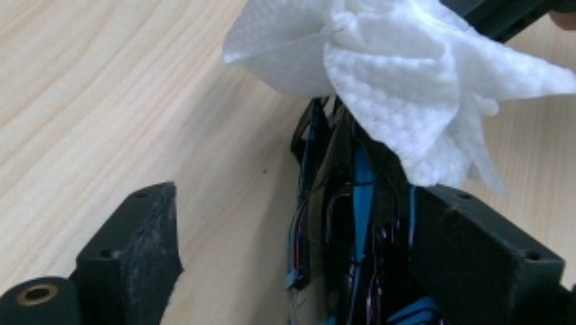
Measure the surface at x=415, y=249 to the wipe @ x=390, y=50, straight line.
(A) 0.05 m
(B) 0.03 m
A
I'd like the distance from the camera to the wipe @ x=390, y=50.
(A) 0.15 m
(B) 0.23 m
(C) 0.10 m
C
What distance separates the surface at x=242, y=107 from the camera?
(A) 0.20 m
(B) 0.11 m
A
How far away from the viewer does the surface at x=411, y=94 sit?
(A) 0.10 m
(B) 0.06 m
A
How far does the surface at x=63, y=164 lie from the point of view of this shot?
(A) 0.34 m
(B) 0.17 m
B
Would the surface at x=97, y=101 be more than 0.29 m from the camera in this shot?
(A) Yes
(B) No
B
